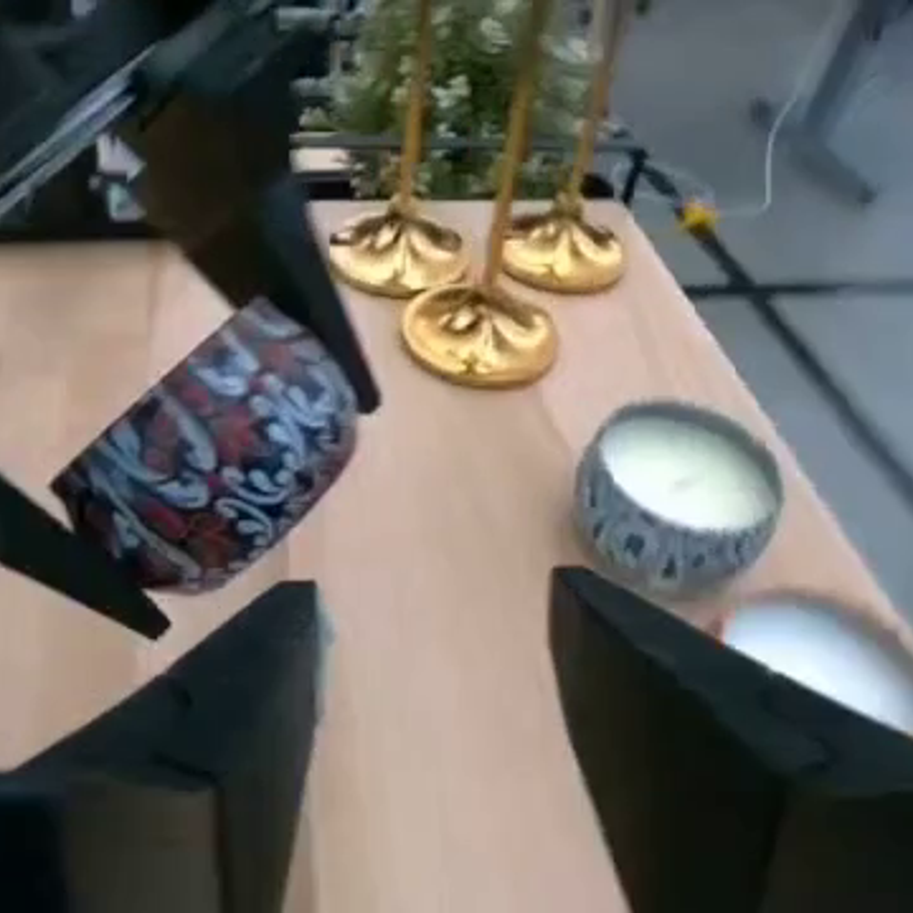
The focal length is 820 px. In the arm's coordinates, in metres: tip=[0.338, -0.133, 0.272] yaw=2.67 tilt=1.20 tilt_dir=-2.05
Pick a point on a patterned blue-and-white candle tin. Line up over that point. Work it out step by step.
Patterned blue-and-white candle tin: at (680, 485)
Going straight down, the gripper lands: below the picture
Error right in the picture ≈ 0.093 m
Error up in the picture ≈ 0.116 m
Picture right, in the arm's axes = (cos(yaw), sin(yaw)) = (cos(2.67), sin(2.67)) = (-0.891, 0.454)
Picture up, in the arm's axes = (-sin(yaw), cos(yaw)) = (-0.454, -0.891)
Move = error right * picture right + error up * picture up = 0.093 * (-0.891, 0.454) + 0.116 * (-0.454, -0.891) = (-0.136, -0.061) m
Target = tip + move = (0.338, -0.133) + (-0.136, -0.061) = (0.202, -0.194) m
Length of the move = sqrt((-0.136)^2 + (-0.061)^2) = 0.149 m
Lined up already (within 0.02 m)? 0.149 >= 0.02, so no
